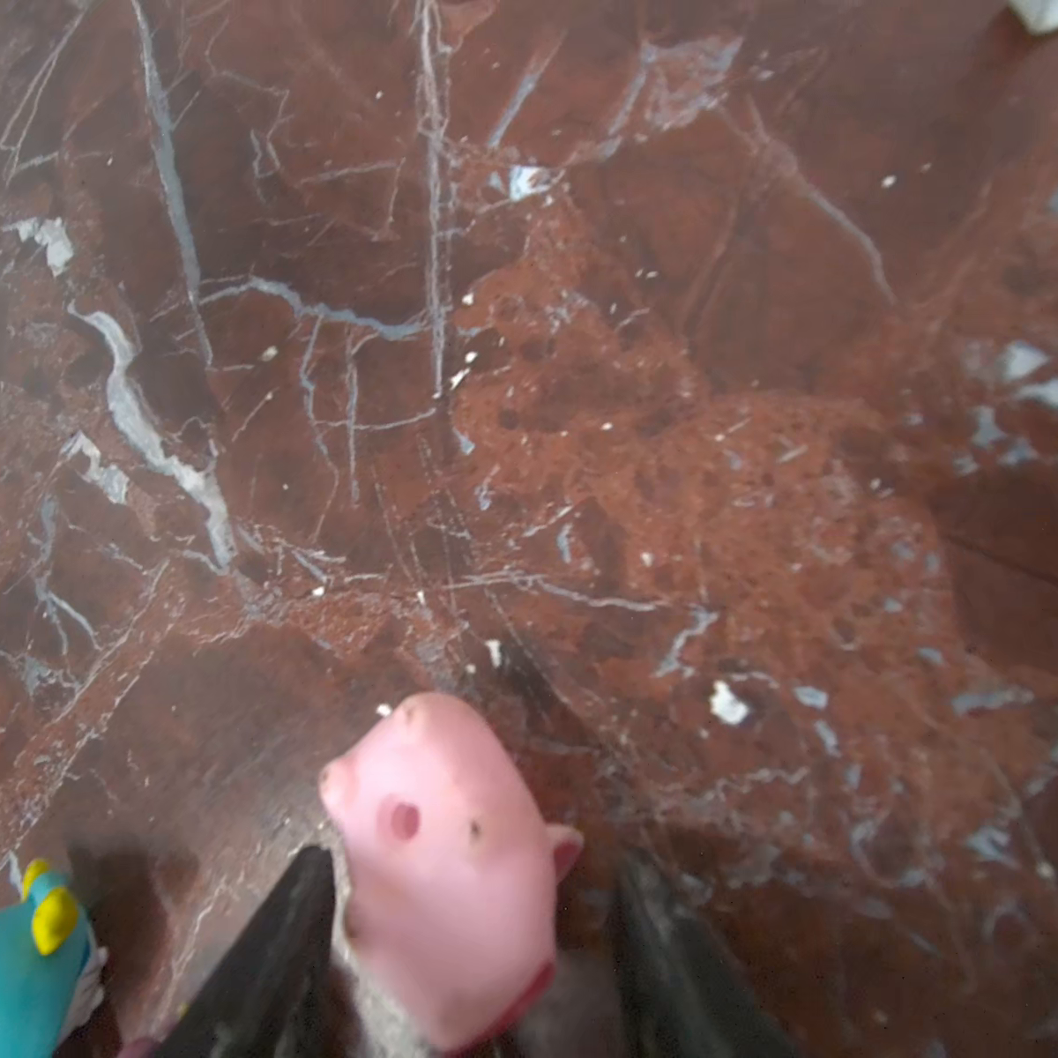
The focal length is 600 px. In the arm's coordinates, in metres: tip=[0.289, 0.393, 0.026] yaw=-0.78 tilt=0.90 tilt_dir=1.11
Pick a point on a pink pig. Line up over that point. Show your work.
Pink pig: at (459, 861)
Going straight down, the gripper lands at: (457, 873)
Error right in the image ≈ 0.004 m
Error up in the image ≈ 0.003 m
Image right, in the arm's axes = (cos(yaw), sin(yaw)) = (cos(-0.78), sin(-0.78)) = (0.711, -0.703)
Image up, in the arm's axes = (-sin(yaw), cos(yaw)) = (0.703, 0.711)
Move = error right * image right + error up * image up = 0.004 * (0.711, -0.703) + 0.003 * (0.703, 0.711) = (0.005, -0.001) m
Goal = tip + move = (0.289, 0.393) + (0.005, -0.001) = (0.294, 0.392) m
Length of the move = sqrt(0.005^2 + (-0.001)^2) = 0.005 m
Lined up to begin with (within 0.02 m)? 0.005 < 0.02, so yes
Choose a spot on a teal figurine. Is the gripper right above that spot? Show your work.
Teal figurine: at (12, 994)
Going straight down, the gripper lands at: (457, 873)
Error right in the image ≈ -0.083 m
Error up in the image ≈ -0.020 m
Image right, in the arm's axes = (cos(yaw), sin(yaw)) = (cos(-0.78), sin(-0.78)) = (0.711, -0.703)
Image up, in the arm's axes = (-sin(yaw), cos(yaw)) = (0.703, 0.711)
Move = error right * image right + error up * image up = -0.083 * (0.711, -0.703) + (-0.020) * (0.703, 0.711) = (-0.073, 0.044) m
Goal = tip + move = (0.289, 0.393) + (-0.073, 0.044) = (0.216, 0.437) m
Length of the move = sqrt((-0.073)^2 + 0.044^2) = 0.085 m
Lined up (within 0.02 m)? 0.085 >= 0.02, so no
